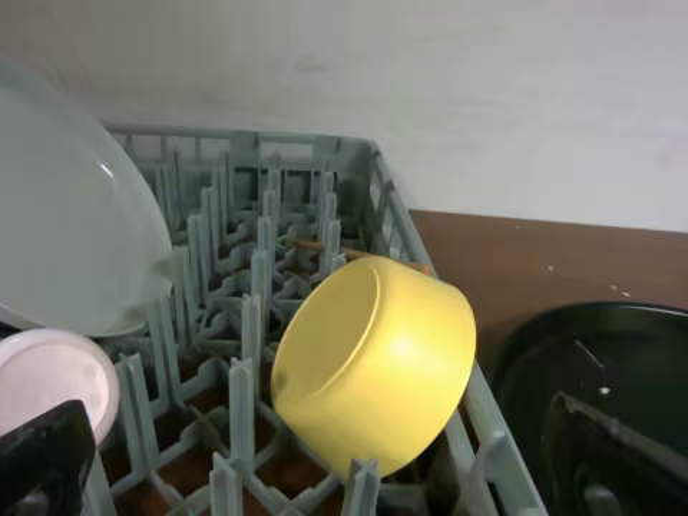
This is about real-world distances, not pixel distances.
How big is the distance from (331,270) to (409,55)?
11.30 inches

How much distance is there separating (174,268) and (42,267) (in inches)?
3.01

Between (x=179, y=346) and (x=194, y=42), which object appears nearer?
(x=179, y=346)

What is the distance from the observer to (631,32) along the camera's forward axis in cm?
52.4

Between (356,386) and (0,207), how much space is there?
23.0 cm

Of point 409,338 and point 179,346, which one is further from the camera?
point 179,346

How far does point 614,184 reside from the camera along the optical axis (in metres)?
0.61

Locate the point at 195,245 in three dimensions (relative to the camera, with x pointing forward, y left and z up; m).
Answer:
(0.355, 0.115, 0.009)

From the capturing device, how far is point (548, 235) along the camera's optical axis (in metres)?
0.60

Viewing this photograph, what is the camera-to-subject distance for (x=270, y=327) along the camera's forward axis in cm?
37.1

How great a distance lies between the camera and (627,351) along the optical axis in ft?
1.31

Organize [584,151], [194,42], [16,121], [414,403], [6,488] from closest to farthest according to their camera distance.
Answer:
1. [6,488]
2. [414,403]
3. [16,121]
4. [194,42]
5. [584,151]

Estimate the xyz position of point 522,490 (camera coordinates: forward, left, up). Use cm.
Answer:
(16.7, -6.3, -8.3)

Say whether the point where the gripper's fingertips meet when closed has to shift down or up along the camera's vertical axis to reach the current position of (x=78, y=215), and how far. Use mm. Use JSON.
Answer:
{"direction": "up", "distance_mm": 62}

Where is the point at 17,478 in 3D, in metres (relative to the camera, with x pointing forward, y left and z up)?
(0.071, 0.052, -0.035)

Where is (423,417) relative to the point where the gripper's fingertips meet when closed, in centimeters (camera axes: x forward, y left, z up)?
(8.8, -3.6, -2.8)

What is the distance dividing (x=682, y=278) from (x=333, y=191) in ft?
1.34

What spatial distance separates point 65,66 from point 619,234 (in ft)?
2.41

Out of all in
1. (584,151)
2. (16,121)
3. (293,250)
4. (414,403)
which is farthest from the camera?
(584,151)

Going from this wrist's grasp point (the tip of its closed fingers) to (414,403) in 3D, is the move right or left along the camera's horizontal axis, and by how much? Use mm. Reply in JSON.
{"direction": "right", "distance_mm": 33}

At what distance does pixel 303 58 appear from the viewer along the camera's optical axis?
0.54 m

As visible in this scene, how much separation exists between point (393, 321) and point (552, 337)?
0.879 feet

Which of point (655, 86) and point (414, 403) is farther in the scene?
point (655, 86)

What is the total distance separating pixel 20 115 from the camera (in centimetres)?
28.4

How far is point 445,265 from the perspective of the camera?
0.51 m

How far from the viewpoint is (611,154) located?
0.59 metres

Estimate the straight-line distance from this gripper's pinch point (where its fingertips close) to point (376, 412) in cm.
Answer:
9.2
